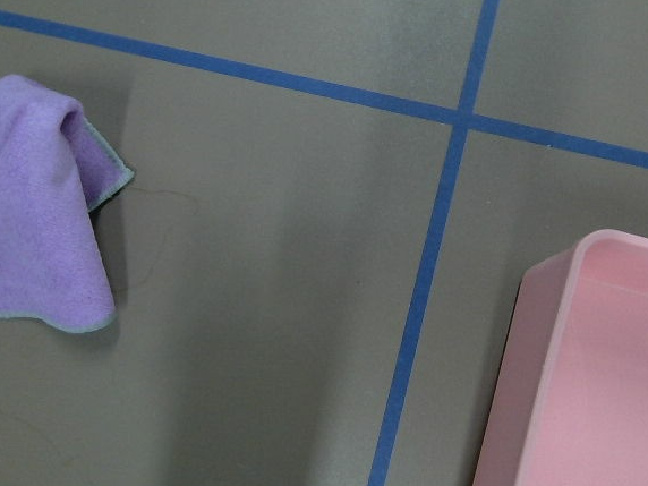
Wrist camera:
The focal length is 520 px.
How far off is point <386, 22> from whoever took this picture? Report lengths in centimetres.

Roughly 34.2 cm

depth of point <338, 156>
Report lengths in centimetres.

Roughly 33.7 cm

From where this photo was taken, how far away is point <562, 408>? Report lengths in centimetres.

Roughly 31.0 cm

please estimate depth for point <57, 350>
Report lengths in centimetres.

Roughly 34.2 cm

